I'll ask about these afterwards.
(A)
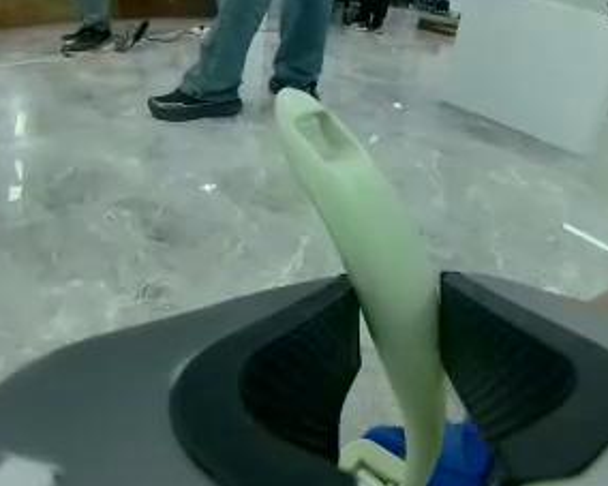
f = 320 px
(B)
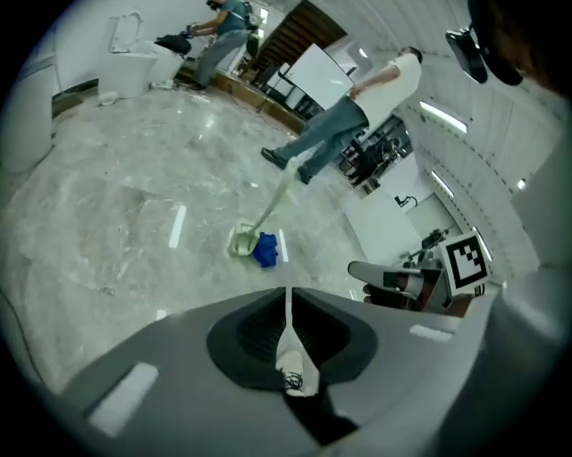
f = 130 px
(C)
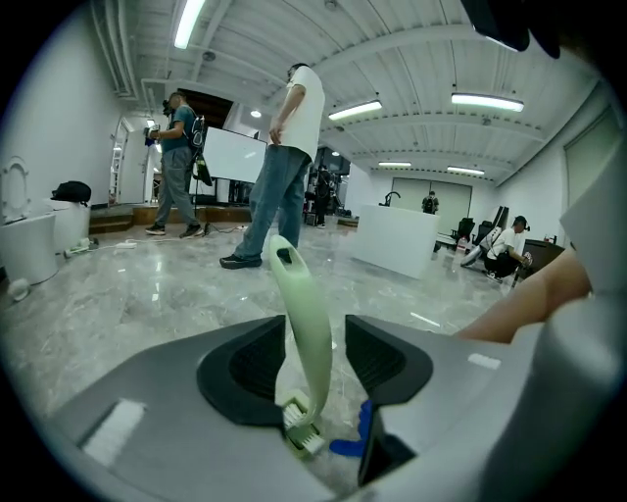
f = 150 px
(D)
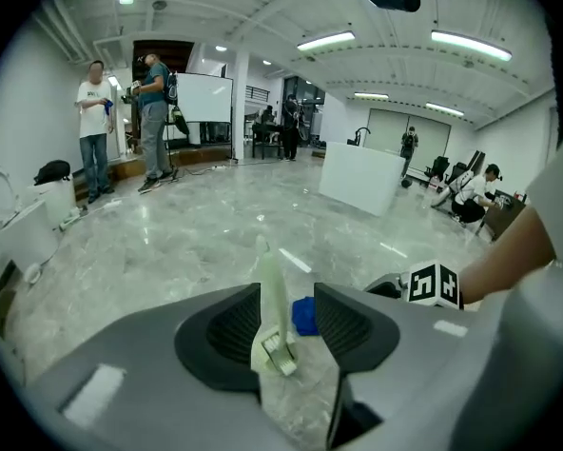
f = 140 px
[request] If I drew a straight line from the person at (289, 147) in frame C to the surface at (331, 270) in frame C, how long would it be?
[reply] My estimate is 90.8 cm.
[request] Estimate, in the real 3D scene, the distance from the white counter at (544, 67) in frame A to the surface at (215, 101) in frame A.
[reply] I'd say 121.7 cm.
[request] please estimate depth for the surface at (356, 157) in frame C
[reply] I'd say 513.7 cm.
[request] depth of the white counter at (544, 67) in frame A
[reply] Somewhere near 86.8 cm.
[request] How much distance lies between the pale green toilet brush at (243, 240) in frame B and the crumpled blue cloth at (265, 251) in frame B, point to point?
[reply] Close to 10.0 cm.
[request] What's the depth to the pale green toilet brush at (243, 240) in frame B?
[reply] Looks like 48.9 cm.
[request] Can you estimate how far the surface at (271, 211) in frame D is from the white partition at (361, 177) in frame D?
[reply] Roughly 87.0 cm in a straight line.
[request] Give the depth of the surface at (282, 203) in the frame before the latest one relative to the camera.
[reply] 111.0 cm from the camera.
